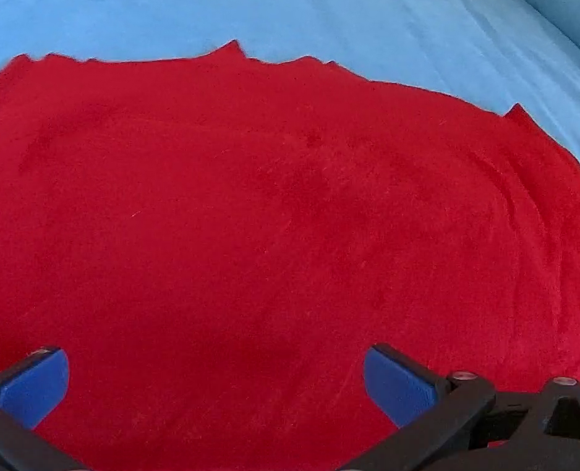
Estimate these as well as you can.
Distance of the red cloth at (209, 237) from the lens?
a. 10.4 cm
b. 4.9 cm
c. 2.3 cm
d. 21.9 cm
d.
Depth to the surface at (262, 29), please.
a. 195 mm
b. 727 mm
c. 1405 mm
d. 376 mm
d.
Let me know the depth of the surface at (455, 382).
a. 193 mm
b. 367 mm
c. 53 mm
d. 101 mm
d.
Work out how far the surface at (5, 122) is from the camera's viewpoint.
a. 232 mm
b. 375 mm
a.
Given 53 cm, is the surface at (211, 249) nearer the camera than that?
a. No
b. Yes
b.
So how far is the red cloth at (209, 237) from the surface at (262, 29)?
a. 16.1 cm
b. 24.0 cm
b.
